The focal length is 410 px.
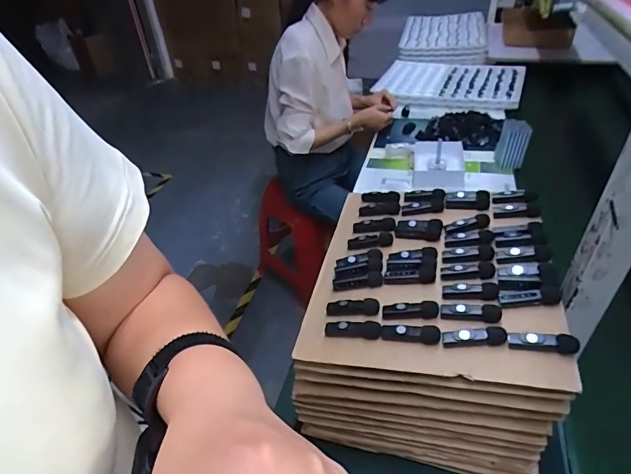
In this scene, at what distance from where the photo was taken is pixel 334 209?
137.9 centimetres

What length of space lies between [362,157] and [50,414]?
1252 millimetres

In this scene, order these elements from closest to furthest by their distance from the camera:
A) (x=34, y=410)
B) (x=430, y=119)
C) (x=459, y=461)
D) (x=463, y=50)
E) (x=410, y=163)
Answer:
(x=34, y=410), (x=459, y=461), (x=410, y=163), (x=430, y=119), (x=463, y=50)

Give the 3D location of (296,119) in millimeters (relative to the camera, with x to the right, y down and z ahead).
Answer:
(-54, -343, 1214)

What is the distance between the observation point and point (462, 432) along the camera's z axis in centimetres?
48.5

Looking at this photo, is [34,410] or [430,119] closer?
[34,410]

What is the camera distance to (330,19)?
1254 mm

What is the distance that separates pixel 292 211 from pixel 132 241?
4.166 ft

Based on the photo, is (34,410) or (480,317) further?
(480,317)

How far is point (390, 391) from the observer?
473 mm

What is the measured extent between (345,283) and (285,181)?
3.224 feet

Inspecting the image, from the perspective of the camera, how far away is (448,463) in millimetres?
529

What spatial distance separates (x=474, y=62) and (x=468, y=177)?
83.1 cm

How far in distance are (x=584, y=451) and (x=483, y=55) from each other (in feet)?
4.821

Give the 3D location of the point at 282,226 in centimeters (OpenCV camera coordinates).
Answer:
(-15.1, -4.7, 188.1)

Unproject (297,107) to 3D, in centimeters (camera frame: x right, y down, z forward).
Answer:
(-5.1, -36.9, 118.8)

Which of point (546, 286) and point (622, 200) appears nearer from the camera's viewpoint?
point (622, 200)

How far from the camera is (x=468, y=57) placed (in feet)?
5.380

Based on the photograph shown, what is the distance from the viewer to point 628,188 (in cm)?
39.1

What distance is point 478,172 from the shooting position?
1.108 meters

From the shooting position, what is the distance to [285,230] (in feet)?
6.257

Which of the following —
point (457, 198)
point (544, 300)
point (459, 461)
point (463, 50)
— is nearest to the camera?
point (544, 300)

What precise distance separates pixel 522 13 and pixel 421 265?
5.116ft
